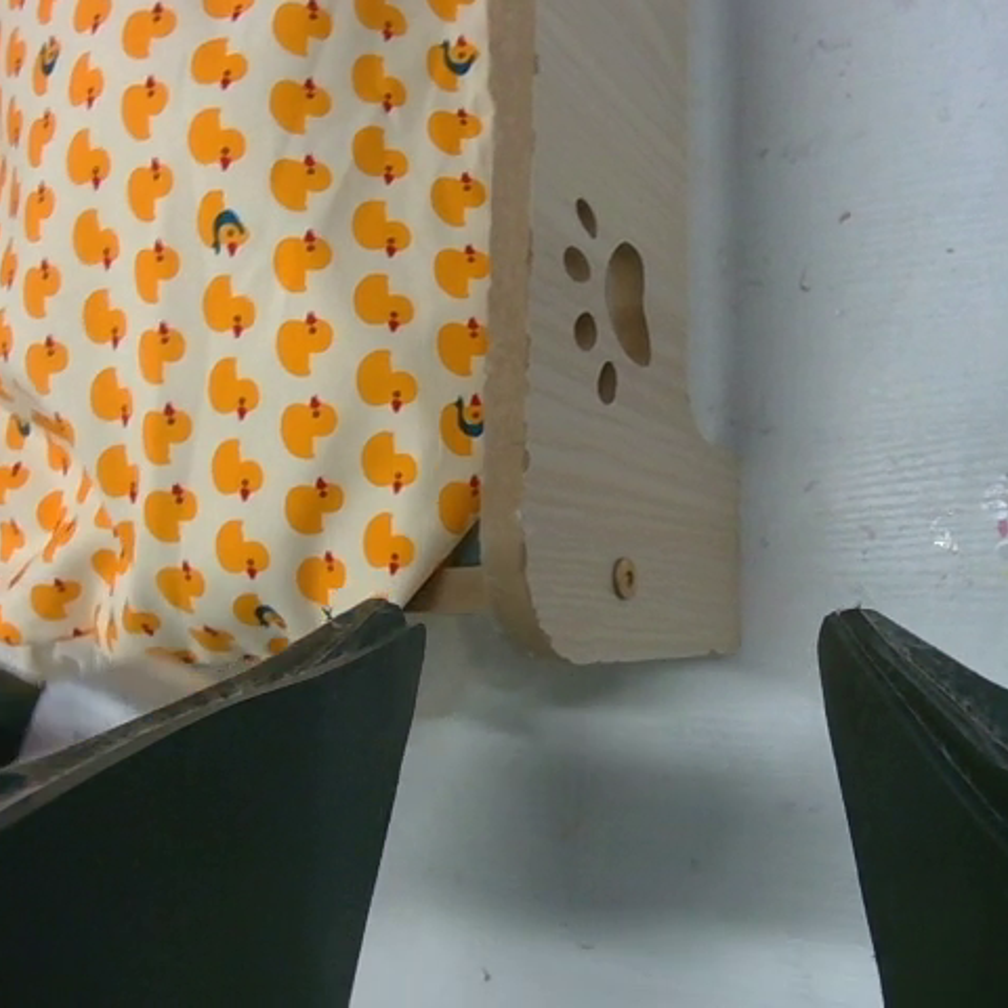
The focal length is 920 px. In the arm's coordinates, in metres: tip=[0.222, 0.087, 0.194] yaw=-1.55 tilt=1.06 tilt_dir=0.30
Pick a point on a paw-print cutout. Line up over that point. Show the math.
Paw-print cutout: at (624, 271)
Spot straight below the gripper: (871, 614)
Gap right in the image ~ -0.049 m
Gap up in the image ~ 0.101 m
Image right, in the arm's axes = (cos(yaw), sin(yaw)) = (cos(-1.55), sin(-1.55)) = (0.021, -1.000)
Image up, in the arm's axes = (-sin(yaw), cos(yaw)) = (1.000, 0.021)
Move = gap right * image right + gap up * image up = -0.049 * (0.021, -1.000) + 0.101 * (1.000, 0.021) = (0.100, 0.051) m
Goal = tip + move = (0.222, 0.087) + (0.100, 0.051) = (0.322, 0.138) m
Length of the move = sqrt(0.100**2 + 0.051**2) = 0.112 m
Lined up to begin with (within 0.02 m)? 0.112 >= 0.02, so no
